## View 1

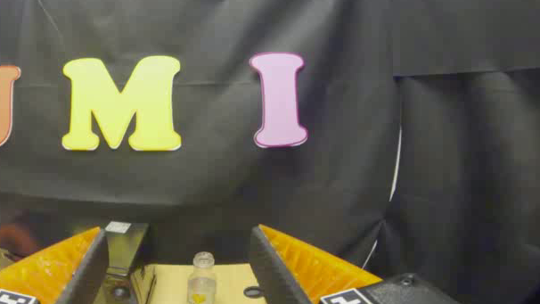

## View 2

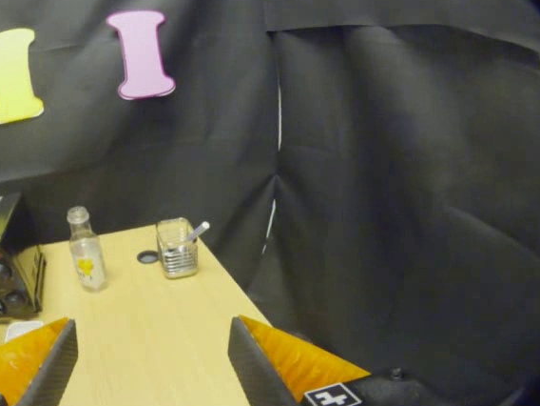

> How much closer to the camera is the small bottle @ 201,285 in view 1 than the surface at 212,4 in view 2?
20.7 cm.
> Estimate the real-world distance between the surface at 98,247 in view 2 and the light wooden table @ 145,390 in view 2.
About 30.9 cm.
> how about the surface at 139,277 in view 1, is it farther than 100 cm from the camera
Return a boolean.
False
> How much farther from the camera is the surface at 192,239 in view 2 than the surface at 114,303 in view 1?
15.7 cm.
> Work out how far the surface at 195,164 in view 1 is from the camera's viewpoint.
About 74.1 cm.
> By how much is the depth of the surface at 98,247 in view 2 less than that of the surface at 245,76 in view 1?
25.1 cm.
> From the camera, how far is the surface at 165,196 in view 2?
About 83.7 cm.
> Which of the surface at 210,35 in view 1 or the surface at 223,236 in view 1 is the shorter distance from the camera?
The surface at 210,35 in view 1.
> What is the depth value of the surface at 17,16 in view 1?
About 50.2 cm.
